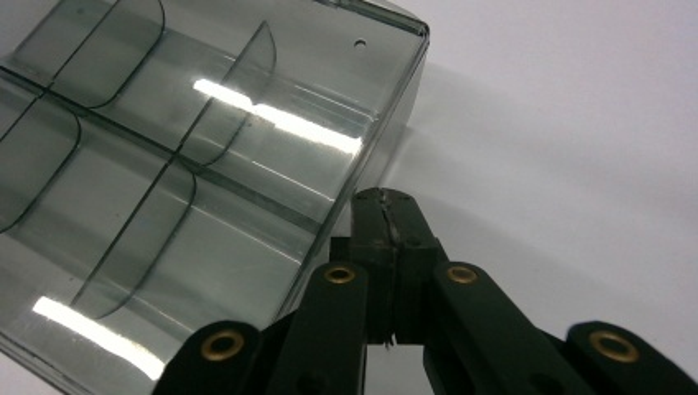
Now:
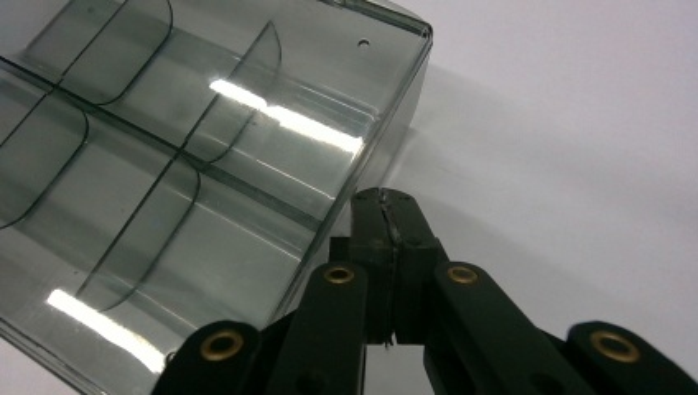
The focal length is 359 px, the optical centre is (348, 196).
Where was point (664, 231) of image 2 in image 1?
[568, 171]
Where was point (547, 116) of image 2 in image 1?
[461, 70]
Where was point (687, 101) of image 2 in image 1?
[591, 50]
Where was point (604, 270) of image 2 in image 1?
[512, 211]
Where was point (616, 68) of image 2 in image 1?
[527, 22]
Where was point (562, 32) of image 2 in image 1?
out of view
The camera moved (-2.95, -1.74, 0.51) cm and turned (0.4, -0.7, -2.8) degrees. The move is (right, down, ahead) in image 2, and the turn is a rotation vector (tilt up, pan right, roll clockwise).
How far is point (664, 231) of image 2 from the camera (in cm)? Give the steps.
In image 1: (568, 171)
Lens distortion: small
Without the rotation = (568, 171) rotated by (-0.4, 0.7, 2.8) degrees = (575, 184)
Shift in x = 575 - 664 = -89 px
Pixels from centre = 575 - 348 = 227 px
Depth = (focal length * move right - pixels from centre * move ahead) / shift = (359 * (-2.95) - 227 * 0.51) / (-89) = (-1059.05 - 115.77) / (-89) = -1174.82 / (-89) = 13.2 cm
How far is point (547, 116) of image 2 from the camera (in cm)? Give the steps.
In image 1: (461, 70)
Lens distortion: small
Without the rotation = (461, 70) rotated by (-0.4, 0.7, 2.8) degrees = (472, 78)
Shift in x = 472 - 547 = -75 px
Pixels from centre = 472 - 348 = 124 px
Depth = (focal length * move right - pixels from centre * move ahead) / shift = (359 * (-2.95) - 124 * 0.51) / (-75) = (-1059.05 - 63.24) / (-75) = -1122.29 / (-75) = 15.0 cm
